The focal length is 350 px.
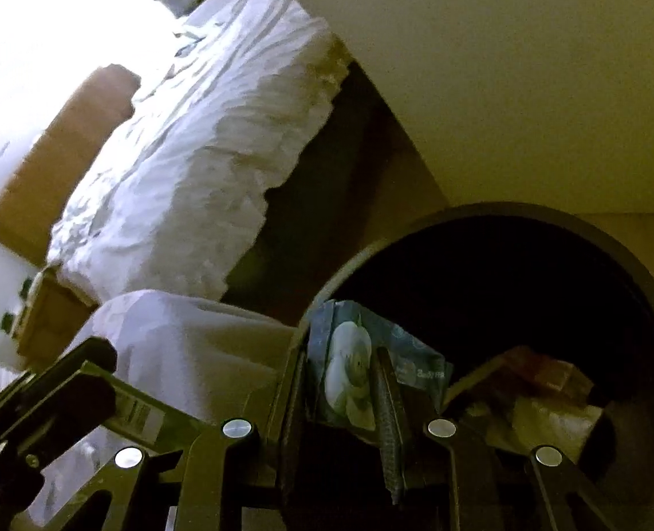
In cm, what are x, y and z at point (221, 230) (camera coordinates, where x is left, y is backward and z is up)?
(18.6, -60.5, 6.2)

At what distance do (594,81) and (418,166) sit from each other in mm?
594

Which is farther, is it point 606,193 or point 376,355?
point 606,193

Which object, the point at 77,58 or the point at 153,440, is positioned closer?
the point at 153,440

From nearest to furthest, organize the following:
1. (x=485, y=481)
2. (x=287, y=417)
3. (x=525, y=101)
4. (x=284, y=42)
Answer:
(x=485, y=481)
(x=287, y=417)
(x=525, y=101)
(x=284, y=42)

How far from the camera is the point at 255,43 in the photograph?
41.43 inches

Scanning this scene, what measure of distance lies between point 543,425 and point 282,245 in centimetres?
55.5

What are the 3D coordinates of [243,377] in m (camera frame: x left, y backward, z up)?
(0.064, -0.255, -0.085)

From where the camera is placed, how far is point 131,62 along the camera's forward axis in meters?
2.140

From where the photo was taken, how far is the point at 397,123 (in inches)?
41.35

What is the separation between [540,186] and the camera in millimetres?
604

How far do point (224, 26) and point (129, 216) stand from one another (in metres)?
1.449

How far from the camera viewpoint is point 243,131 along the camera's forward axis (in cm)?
66.7

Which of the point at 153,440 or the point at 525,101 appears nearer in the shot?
the point at 153,440

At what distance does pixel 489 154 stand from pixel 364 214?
1.399 ft

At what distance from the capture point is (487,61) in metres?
0.411

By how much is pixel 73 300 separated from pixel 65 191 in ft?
2.508

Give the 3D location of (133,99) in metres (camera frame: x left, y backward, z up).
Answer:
(1.437, -2.148, 1.245)

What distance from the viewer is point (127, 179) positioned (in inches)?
46.47

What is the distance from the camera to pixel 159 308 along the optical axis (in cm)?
29.7

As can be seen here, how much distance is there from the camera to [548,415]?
0.942ft

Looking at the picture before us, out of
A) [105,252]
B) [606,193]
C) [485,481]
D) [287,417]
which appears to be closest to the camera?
[485,481]

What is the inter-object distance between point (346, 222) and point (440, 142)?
40.1cm
